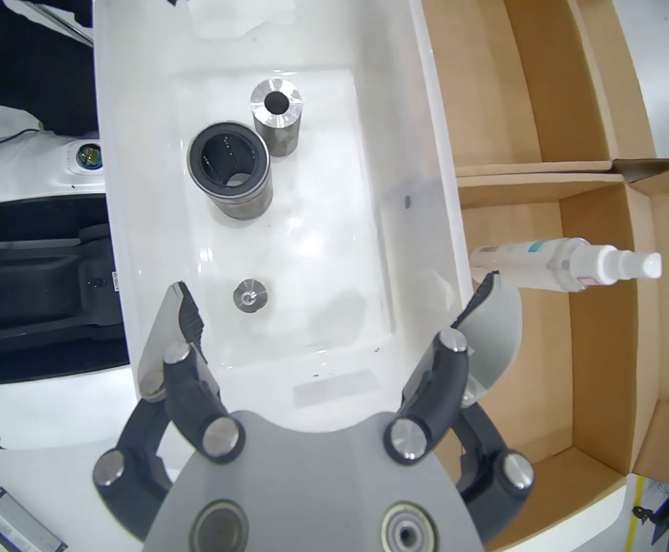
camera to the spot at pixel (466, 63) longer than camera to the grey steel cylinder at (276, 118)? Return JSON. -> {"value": true}
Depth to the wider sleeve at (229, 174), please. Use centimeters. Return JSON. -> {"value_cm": 21.3}
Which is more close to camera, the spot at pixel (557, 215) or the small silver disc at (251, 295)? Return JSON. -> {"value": "small silver disc at (251, 295)"}
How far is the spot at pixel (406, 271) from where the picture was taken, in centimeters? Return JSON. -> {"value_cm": 21.4}
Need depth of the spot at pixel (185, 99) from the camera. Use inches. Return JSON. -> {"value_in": 8.6}
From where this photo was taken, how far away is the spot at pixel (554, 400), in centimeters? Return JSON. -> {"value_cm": 27.0}
